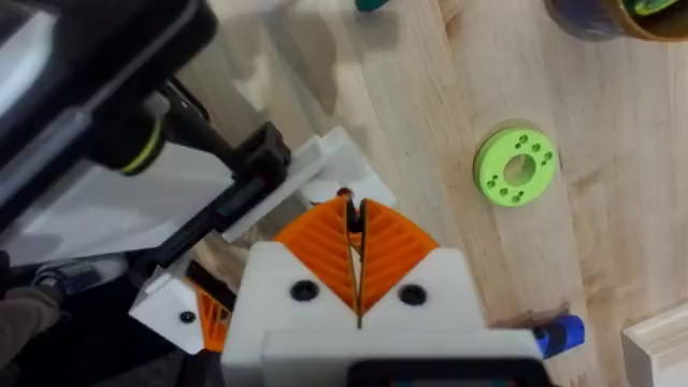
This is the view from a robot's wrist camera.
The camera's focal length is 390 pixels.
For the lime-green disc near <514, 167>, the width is 8.5 cm.
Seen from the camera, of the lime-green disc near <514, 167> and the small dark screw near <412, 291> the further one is the lime-green disc.
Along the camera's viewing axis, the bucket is 34.4 cm out.
